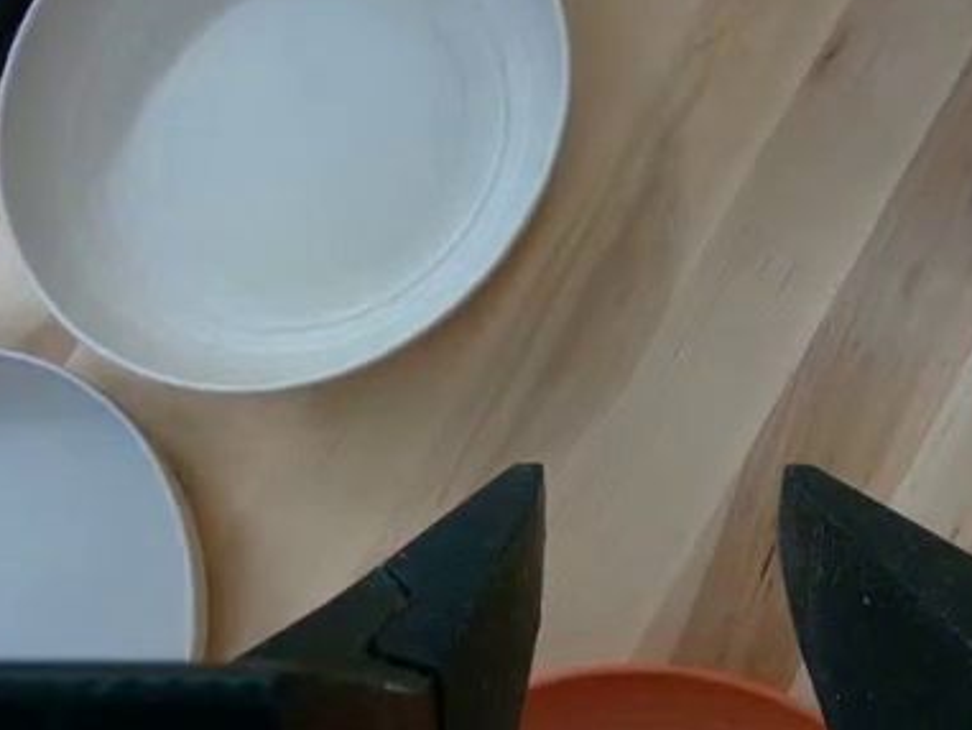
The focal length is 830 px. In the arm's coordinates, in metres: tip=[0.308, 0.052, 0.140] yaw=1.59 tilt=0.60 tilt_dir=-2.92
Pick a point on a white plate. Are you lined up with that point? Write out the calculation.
White plate: pixel (289, 72)
Spot straight below the gripper: (699, 537)
Gap right in the image ~ -0.143 m
Gap up in the image ~ 0.168 m
Image right, in the arm's axes = (cos(yaw), sin(yaw)) = (cos(1.59), sin(1.59)) = (-0.019, 1.000)
Image up, in the arm's axes = (-sin(yaw), cos(yaw)) = (-1.000, -0.019)
Move = gap right * image right + gap up * image up = -0.143 * (-0.019, 1.000) + 0.168 * (-1.000, -0.019) = (-0.165, -0.146) m
Goal = tip + move = (0.308, 0.052) + (-0.165, -0.146) = (0.143, -0.094) m
Distance to move = sqrt((-0.165)**2 + (-0.146)**2) = 0.220 m
Lined up (within 0.02 m)? 0.220 >= 0.02, so no
